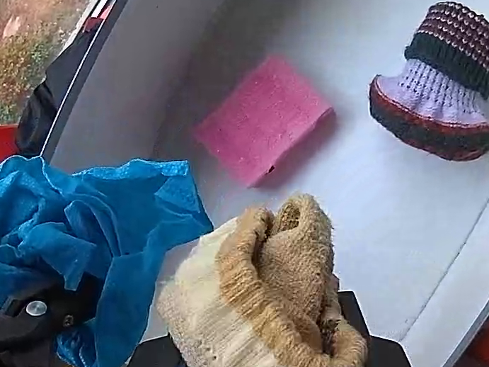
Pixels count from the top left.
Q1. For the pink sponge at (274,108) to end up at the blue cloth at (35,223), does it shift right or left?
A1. left

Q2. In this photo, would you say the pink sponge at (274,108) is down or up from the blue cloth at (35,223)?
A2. up

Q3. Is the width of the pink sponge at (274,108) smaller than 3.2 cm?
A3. No

